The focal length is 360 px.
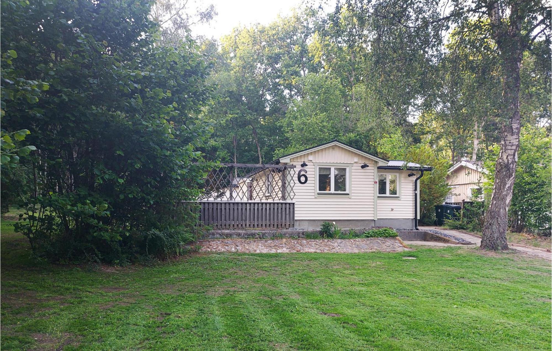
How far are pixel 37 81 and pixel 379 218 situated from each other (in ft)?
38.1

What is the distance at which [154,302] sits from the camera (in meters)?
4.62

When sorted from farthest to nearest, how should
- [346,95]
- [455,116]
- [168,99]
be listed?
1. [346,95]
2. [455,116]
3. [168,99]

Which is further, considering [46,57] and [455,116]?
[455,116]

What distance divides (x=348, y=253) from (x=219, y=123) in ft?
52.9

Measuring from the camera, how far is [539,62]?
26.6ft

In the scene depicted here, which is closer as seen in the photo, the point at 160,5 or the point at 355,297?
the point at 355,297

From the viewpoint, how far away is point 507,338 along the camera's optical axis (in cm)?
362

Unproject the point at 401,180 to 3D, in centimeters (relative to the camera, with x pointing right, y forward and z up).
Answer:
(480, 1373, -20)

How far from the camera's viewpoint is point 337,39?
969cm

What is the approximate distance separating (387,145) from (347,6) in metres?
11.7

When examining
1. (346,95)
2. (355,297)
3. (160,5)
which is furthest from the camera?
(346,95)

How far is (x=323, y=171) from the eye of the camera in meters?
12.6

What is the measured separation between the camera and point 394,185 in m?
13.7

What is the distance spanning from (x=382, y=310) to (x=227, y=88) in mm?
24559

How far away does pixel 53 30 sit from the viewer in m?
5.75

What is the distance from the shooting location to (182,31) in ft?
68.2

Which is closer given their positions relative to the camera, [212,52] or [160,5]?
[160,5]

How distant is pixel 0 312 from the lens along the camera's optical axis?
397 centimetres

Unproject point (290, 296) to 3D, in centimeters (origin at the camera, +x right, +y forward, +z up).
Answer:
(20, 507, -171)

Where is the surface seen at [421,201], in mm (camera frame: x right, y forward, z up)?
(6644, 16359, -1175)

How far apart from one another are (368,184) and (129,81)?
926cm

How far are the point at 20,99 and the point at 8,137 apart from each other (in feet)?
9.67
